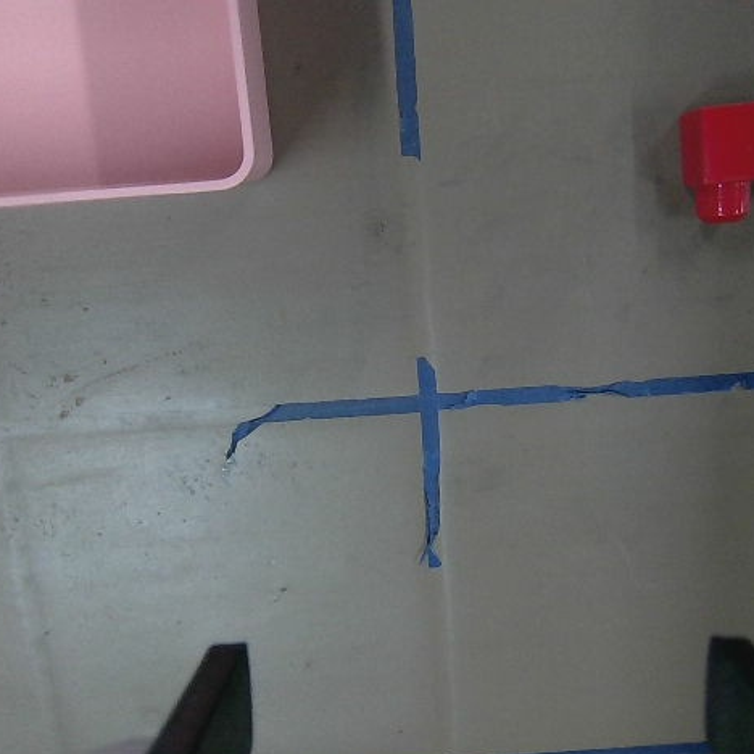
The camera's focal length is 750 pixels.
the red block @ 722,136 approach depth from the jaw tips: 22.7 cm
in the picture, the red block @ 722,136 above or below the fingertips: above
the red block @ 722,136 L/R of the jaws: right
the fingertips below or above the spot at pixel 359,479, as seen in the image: below
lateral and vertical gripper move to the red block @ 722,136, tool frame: right: 13.7 cm and up: 15.7 cm
